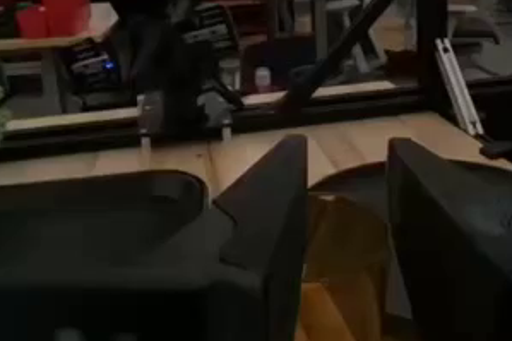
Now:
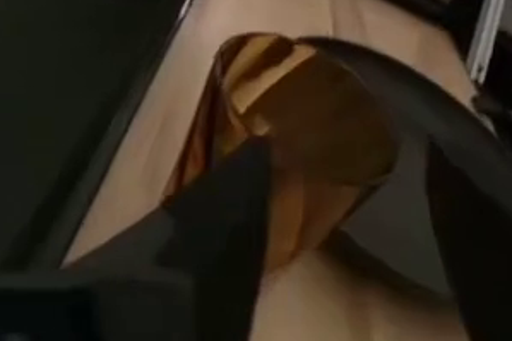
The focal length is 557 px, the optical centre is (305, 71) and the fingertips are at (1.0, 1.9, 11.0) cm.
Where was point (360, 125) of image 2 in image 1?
[365, 227]
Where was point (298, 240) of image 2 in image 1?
[364, 340]
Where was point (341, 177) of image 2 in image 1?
[355, 267]
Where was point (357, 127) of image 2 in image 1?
[360, 226]
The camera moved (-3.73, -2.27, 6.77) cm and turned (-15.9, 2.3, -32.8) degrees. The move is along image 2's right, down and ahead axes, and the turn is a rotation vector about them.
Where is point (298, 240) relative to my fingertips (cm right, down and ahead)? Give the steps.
Match in image 1: (364, 340)
Lens distortion: small
With the camera's turn undone = (364, 340) rotated by (15.9, -2.3, 32.8) degrees = (238, 160)
Disparity in y = 160 - 240 = -80 px
Pixels from centre = 160 - 71 = 89 px
Depth = (focal length · move down - pixels from centre · move ahead) / disparity = (557 · (-2.27) - 89 · 6.77) / (-80) = (-1264.39 - 602.53) / (-80) = -1866.92 / (-80) = 23.3 cm
Right of the camera = (x - centre x) · depth / focal length = (298 - 305) · 23.3 / 557 = -0.3 cm
Down from the camera = (y - centre y) · depth / focal length = (240 - 71) · 23.3 / 557 = 7.1 cm
Offset = (right, down, depth) - fingertips = (-0.3, 7.1, 23.3) - (1.0, 1.9, 11.0) = (-1.3, 5.2, 12.3) cm
Between the fingers? no
